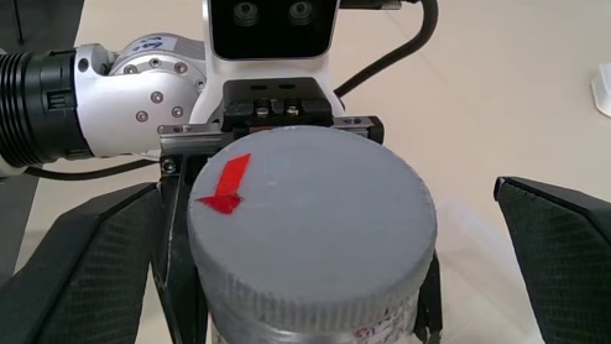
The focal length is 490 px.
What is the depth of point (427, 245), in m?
0.087
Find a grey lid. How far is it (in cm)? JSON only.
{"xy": [324, 245], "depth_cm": 8.1}
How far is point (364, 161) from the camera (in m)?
0.099
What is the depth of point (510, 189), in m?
0.096
